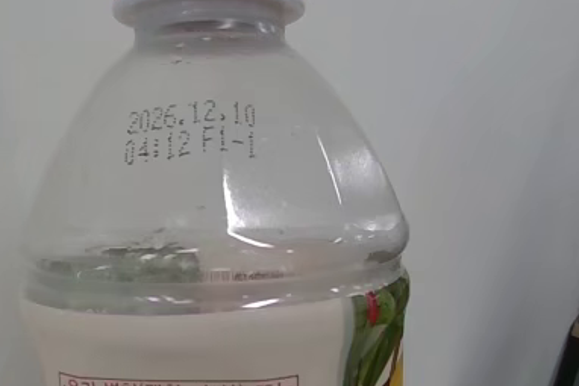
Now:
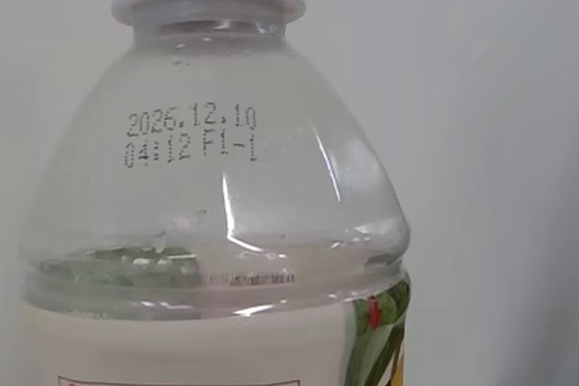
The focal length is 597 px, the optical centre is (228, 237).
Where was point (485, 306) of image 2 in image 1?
[443, 316]
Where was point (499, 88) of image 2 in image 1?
[459, 112]
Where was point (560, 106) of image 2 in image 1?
[515, 130]
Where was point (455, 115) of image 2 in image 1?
[418, 137]
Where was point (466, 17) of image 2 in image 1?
[430, 47]
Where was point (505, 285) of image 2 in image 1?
[462, 297]
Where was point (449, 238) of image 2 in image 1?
[411, 251]
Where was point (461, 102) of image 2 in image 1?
[424, 124]
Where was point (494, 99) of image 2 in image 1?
[455, 122]
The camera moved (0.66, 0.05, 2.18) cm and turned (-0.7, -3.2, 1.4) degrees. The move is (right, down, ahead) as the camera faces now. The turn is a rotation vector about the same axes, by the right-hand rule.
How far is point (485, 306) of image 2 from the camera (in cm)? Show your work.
Match in image 1: (443, 316)
Lens distortion: small
Corrected for the turn = (443, 316) rotated by (0.7, 3.2, -1.4) degrees = (483, 304)
Disparity in x = 483 - 485 = -2 px, too small to triangulate
Estimated depth ~ 58.2 cm
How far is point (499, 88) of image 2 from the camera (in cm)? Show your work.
Match in image 1: (459, 112)
Lens distortion: small
Corrected for the turn = (459, 112) rotated by (0.7, 3.2, -1.4) degrees = (496, 95)
Disparity in y = 95 - 88 = 7 px, too small to triangulate
Estimated depth ~ 46.9 cm
